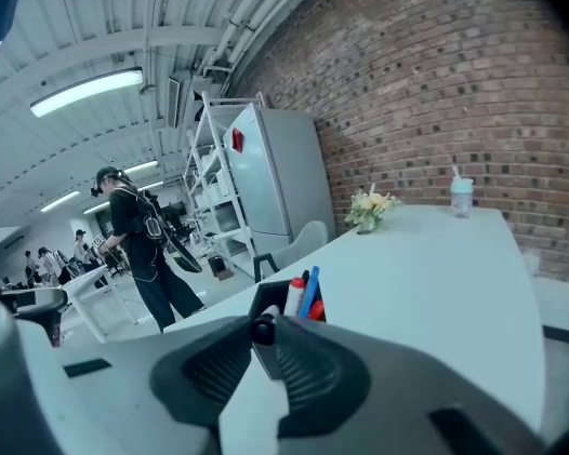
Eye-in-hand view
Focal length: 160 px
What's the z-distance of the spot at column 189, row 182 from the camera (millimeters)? 3462
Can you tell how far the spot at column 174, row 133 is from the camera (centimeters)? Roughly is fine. 291
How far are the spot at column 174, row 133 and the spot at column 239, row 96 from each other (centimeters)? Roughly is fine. 219
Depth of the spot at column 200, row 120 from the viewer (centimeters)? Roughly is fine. 136
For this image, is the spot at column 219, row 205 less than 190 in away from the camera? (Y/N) Y
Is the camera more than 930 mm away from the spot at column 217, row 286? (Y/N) Y
